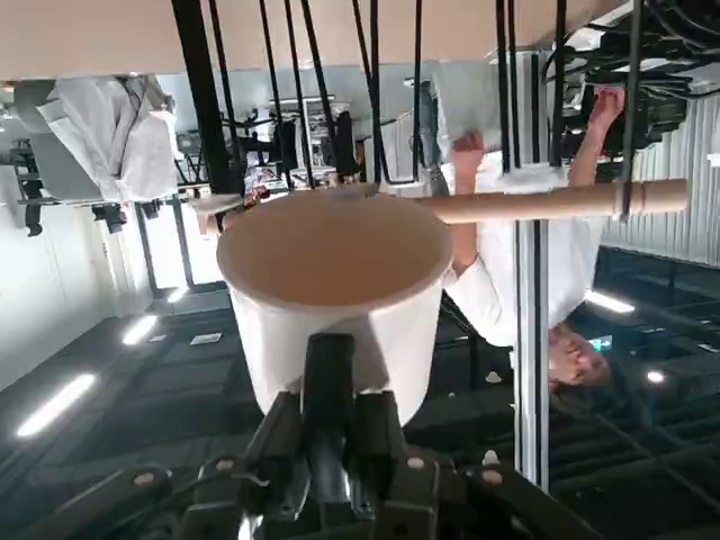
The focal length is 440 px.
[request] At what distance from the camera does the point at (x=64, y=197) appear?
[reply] 1.60 m
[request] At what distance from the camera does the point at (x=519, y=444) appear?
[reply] 0.72 m
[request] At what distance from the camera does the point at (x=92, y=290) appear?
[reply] 6.43 m
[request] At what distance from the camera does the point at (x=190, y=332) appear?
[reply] 6.58 m
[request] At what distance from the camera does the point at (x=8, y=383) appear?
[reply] 5.31 m
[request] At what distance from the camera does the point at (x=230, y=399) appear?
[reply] 5.13 m
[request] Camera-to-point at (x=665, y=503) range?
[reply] 3.33 m
